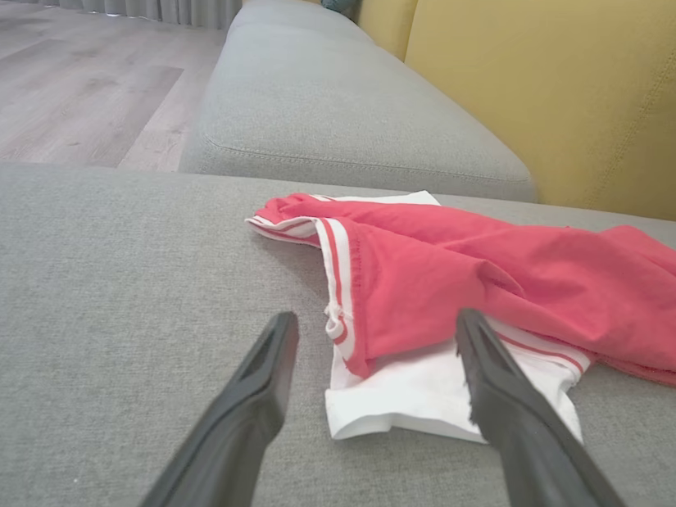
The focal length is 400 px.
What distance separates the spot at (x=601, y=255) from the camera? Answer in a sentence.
Seen from the camera, the spot at (x=601, y=255) lies at a depth of 8.9 in.
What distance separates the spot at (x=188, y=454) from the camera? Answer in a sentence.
Seen from the camera, the spot at (x=188, y=454) lies at a depth of 2.6 in.
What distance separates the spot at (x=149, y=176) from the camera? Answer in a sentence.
Seen from the camera, the spot at (x=149, y=176) lies at a depth of 14.7 in.
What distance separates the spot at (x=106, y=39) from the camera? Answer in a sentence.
Seen from the camera, the spot at (x=106, y=39) lies at a depth of 96.0 in.
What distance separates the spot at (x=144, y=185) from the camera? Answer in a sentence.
Seen from the camera, the spot at (x=144, y=185) lies at a depth of 13.9 in.
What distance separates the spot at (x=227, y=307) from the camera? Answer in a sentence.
Seen from the camera, the spot at (x=227, y=307) lies at a depth of 8.9 in.
